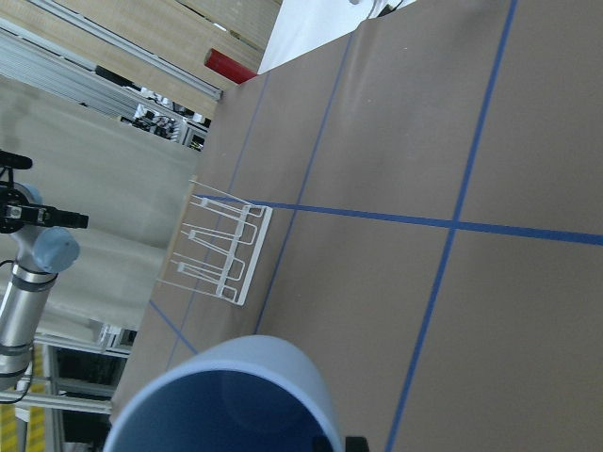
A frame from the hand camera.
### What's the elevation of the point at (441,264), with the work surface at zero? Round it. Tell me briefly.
Its height is 0 cm.

